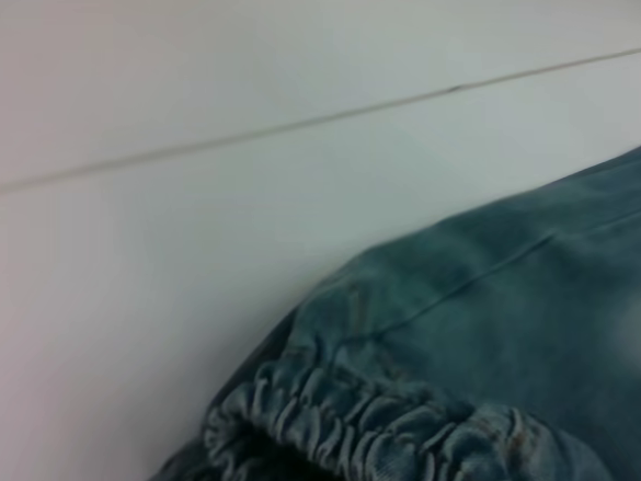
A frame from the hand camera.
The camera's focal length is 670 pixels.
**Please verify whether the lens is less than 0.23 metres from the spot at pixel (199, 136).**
No

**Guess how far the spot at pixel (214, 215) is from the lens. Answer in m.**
0.360

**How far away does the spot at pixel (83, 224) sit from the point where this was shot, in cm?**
33.2

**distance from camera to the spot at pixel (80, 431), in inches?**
10.4

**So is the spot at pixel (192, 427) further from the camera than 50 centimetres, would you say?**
No

